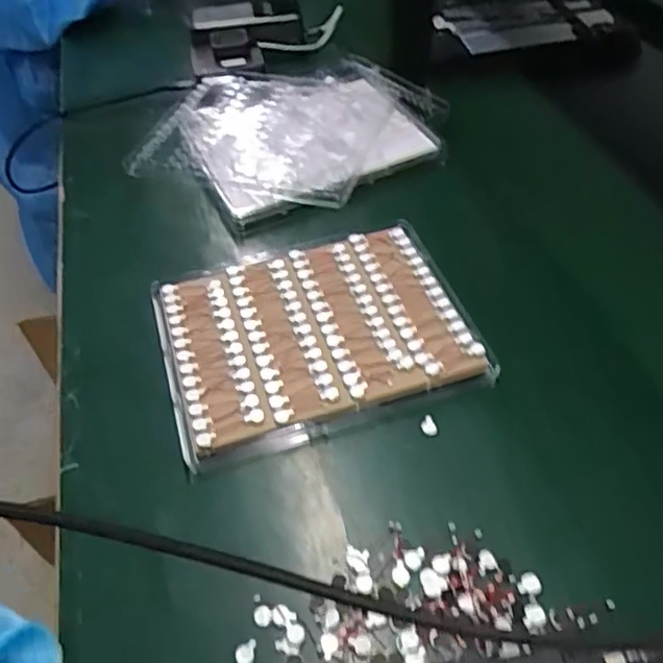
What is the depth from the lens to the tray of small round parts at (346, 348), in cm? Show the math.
Edges: (168, 393), (469, 315)
Physical size across the view ~ 22.3 cm
Size in the image = sqrt((469 - 168)**2 + (393 - 315)**2) = 311 px
Focal length ~ 650 px
Distance = focal length * physical size / size in the image = 650 * 22.3 / 311 = 46.6 cm
